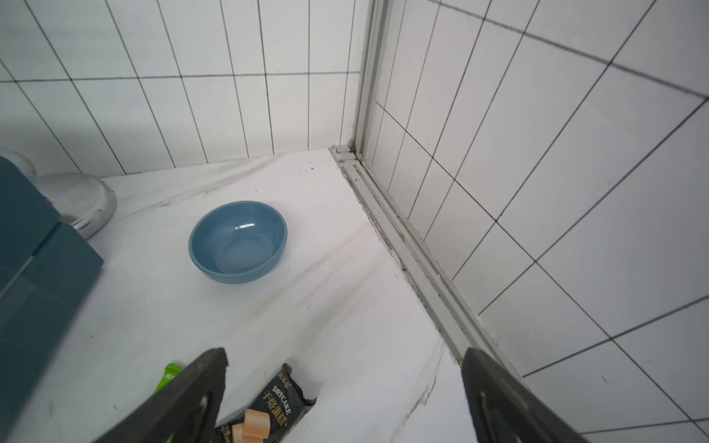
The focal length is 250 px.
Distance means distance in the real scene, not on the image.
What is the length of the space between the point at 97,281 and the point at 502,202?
0.497m

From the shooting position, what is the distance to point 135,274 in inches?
12.13

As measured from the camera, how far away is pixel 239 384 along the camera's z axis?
24.3 cm

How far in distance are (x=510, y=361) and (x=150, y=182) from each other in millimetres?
606

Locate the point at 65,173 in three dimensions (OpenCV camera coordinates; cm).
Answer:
(-43.4, -6.9, 38.4)

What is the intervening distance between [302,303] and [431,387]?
0.166m

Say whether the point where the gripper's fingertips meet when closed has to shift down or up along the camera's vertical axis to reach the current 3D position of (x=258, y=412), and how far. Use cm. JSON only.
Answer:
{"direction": "down", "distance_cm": 10.7}

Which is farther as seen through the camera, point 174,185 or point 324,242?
point 174,185

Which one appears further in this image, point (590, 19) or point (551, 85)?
point (551, 85)

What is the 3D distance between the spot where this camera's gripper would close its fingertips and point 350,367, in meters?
0.194

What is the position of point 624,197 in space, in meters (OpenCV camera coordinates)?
(0.232, -0.019, 0.206)

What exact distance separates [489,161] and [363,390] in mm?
286

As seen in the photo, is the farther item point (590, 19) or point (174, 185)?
point (174, 185)

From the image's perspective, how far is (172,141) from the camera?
439 millimetres

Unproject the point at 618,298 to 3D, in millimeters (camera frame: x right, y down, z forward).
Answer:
(245, 65, 222)

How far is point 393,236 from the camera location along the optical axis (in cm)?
42.0

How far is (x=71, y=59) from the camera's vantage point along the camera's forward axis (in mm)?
330

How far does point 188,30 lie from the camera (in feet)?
1.173

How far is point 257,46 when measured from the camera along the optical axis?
0.402 metres

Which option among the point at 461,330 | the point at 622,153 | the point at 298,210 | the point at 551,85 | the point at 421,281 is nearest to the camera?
the point at 622,153

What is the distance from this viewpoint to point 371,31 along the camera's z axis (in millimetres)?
431

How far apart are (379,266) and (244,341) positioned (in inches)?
7.53

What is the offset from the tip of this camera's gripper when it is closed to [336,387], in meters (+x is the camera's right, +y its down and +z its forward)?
(-0.010, 0.106, 0.156)

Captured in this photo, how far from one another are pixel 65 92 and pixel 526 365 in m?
0.704

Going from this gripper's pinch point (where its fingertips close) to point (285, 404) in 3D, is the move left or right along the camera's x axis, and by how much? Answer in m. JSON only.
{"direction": "left", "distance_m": 0.055}

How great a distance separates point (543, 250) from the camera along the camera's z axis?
0.272 meters

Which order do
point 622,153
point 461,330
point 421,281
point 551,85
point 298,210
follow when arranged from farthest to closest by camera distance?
point 298,210, point 421,281, point 461,330, point 551,85, point 622,153
